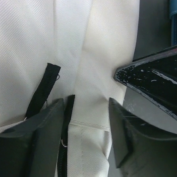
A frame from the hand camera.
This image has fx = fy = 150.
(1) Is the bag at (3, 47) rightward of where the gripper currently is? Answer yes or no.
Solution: No.
